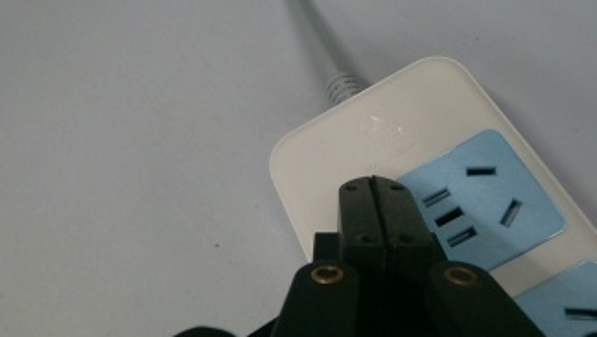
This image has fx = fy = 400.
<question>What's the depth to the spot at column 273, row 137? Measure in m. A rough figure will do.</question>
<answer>Roughly 0.17 m</answer>
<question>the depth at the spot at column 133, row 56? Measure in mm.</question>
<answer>Roughly 216 mm</answer>
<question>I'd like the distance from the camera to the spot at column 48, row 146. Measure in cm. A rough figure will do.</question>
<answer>Roughly 21 cm</answer>
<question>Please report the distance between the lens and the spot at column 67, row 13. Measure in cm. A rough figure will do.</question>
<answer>Roughly 25 cm</answer>
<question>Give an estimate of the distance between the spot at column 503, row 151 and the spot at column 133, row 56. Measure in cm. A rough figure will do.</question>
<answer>Roughly 19 cm</answer>
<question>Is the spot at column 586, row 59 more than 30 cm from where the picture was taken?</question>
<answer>Nope</answer>
